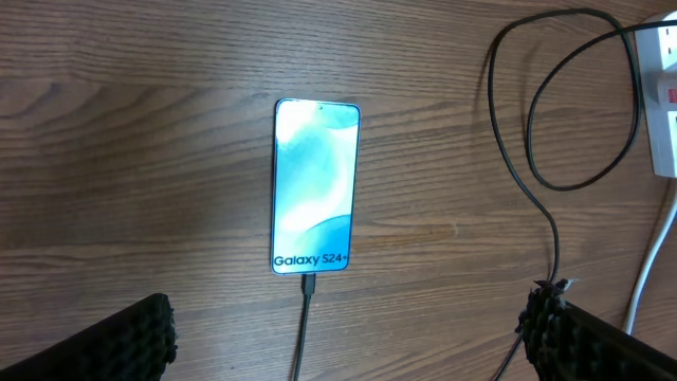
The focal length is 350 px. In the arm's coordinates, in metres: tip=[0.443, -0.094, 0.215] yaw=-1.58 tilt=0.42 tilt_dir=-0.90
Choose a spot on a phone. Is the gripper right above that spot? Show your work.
Phone: at (315, 125)
Going straight down, the gripper lands at: (255, 181)
Error right in the picture ≈ 0.052 m
Error up in the picture ≈ 0.049 m
Picture right, in the arm's axes = (cos(yaw), sin(yaw)) = (cos(-1.58), sin(-1.58)) = (-0.009, -1.000)
Picture up, in the arm's axes = (-sin(yaw), cos(yaw)) = (1.000, -0.009)
Move = error right × picture right + error up × picture up = 0.052 × (-0.009, -1.000) + 0.049 × (1.000, -0.009) = (0.049, -0.052) m
Goal = tip + move = (0.443, -0.094) + (0.049, -0.052) = (0.492, -0.146) m
Distance to move = √(0.049² + (-0.052)²) = 0.071 m
Lined up (within 0.02 m)? 0.071 ≥ 0.02, so no
